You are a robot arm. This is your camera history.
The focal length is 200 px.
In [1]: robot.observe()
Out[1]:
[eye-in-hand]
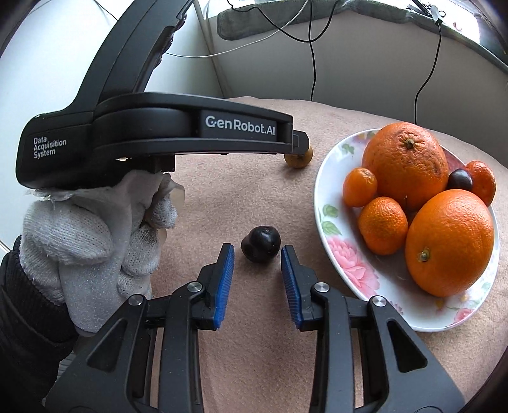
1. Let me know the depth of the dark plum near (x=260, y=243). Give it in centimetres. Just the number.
12.3
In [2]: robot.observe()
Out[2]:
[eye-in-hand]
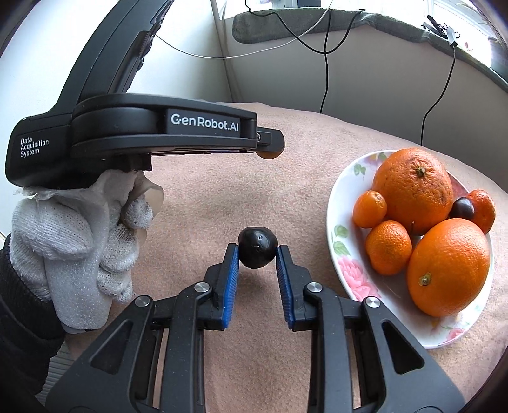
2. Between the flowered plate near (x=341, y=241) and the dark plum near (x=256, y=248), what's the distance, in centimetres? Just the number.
5.7
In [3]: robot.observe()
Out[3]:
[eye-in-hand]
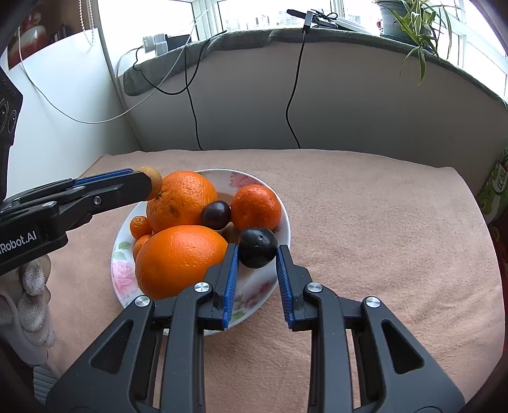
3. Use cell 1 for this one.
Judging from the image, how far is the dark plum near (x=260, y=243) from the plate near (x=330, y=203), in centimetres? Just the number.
5.4
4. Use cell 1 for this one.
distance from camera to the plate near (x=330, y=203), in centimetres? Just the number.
12.6
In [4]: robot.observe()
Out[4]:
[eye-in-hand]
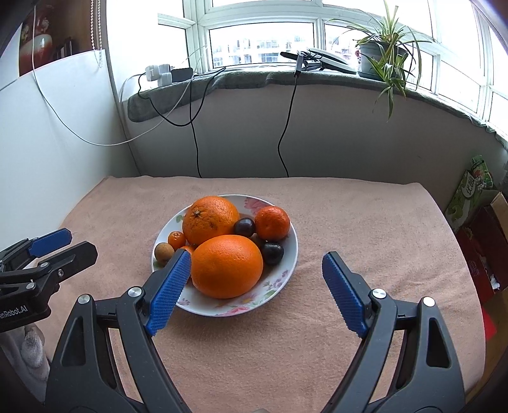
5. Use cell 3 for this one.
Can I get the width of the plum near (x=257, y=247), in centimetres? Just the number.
2.4
